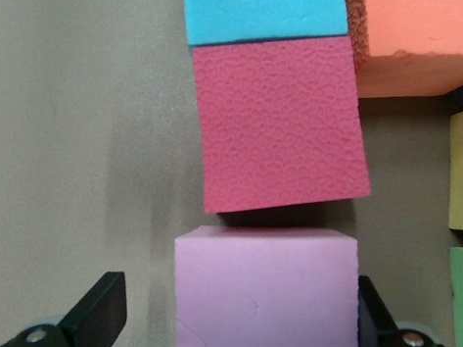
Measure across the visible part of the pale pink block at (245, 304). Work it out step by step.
Real span: about 6.2 cm
Opposite edges: (176, 304), (357, 304)
Span in the image = 357 - 176 = 181 px
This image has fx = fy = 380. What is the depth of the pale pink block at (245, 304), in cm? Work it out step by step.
Depth = focal length * real span / span in the image = 380 * 6.2 / 181 = 13.0 cm
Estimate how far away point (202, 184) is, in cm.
19.2
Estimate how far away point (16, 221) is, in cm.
18.5
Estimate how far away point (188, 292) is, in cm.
12.8
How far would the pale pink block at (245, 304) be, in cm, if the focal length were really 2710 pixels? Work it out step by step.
Depth = focal length * real span / span in the image = 2710 * 6.2 / 181 = 92.8 cm
